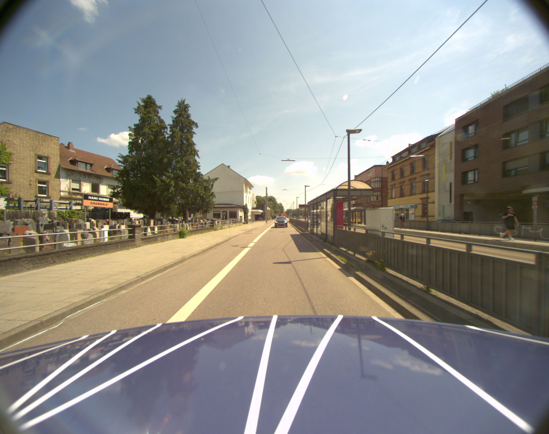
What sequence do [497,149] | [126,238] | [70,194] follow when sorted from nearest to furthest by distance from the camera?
[126,238] < [497,149] < [70,194]

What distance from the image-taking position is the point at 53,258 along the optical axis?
554 centimetres

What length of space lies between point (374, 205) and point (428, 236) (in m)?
37.0

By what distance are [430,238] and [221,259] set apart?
1487 cm

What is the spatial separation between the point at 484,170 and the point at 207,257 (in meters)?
31.0

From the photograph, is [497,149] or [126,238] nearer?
[126,238]

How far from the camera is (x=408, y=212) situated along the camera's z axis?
3821cm

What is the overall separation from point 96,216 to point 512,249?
108 ft

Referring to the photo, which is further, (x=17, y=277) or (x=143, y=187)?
(x=143, y=187)

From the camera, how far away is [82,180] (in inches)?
1107

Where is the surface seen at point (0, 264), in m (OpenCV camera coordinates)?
(-6.59, 1.07, 4.62)

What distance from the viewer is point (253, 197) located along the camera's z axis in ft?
177

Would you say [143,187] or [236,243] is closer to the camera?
[236,243]

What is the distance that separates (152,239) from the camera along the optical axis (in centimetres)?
991

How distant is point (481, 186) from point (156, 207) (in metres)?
37.6

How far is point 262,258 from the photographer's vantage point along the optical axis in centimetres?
774

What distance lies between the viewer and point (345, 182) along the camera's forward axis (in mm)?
8598

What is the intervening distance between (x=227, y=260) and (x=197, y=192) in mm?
19247

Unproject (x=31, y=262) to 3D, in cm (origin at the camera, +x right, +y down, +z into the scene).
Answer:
(-643, 114, 508)

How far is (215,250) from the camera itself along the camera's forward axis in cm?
1015

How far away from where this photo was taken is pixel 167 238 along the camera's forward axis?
11.2m

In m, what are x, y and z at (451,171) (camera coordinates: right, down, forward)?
(24.40, -6.63, 26.77)

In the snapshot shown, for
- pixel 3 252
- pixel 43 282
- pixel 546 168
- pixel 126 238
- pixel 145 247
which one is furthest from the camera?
pixel 546 168
